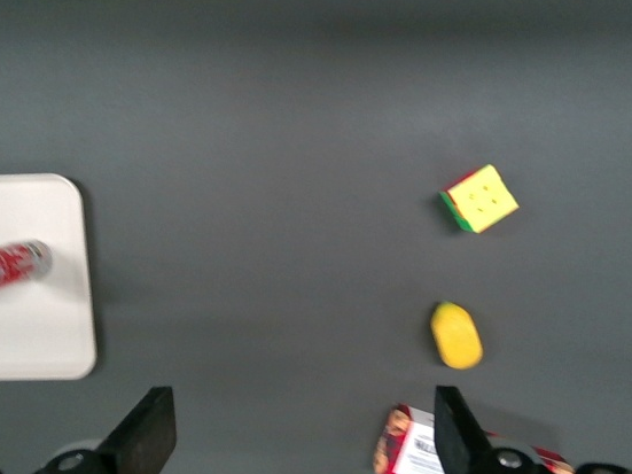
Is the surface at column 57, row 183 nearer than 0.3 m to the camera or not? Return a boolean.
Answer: False
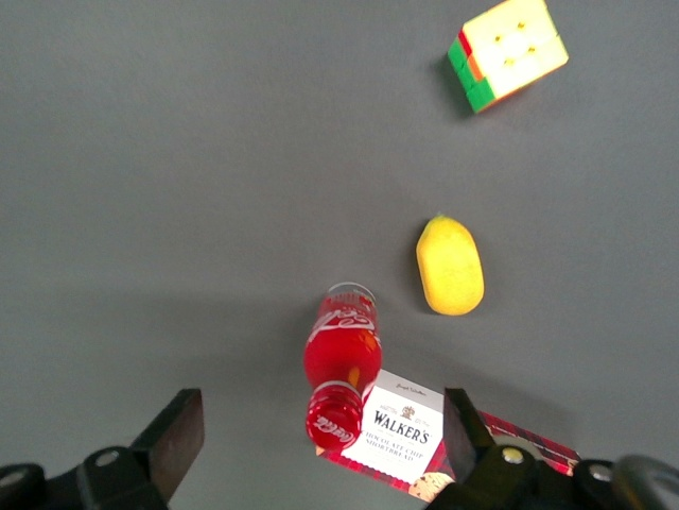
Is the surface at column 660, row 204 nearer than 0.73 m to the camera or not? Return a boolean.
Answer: True
